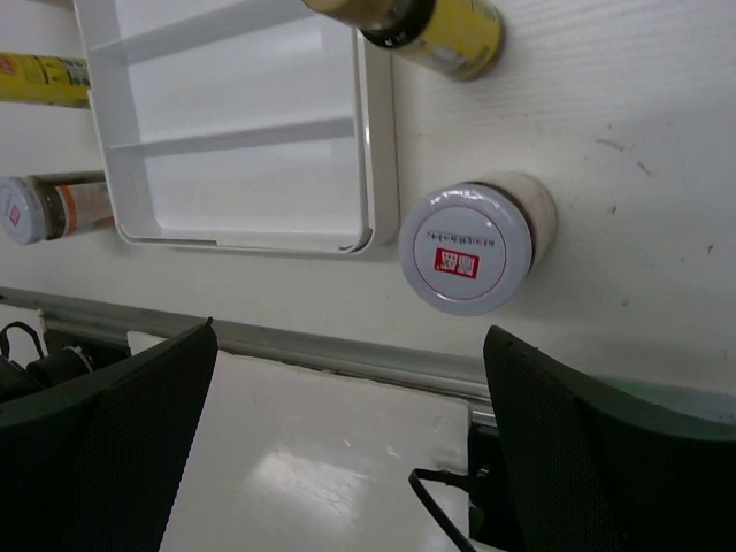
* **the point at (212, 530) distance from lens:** 56.4 cm
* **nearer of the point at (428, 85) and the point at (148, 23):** the point at (428, 85)
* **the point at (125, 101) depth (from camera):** 40.7 cm
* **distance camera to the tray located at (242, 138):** 36.3 cm
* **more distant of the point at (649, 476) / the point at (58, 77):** the point at (58, 77)
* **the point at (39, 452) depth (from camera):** 6.9 cm
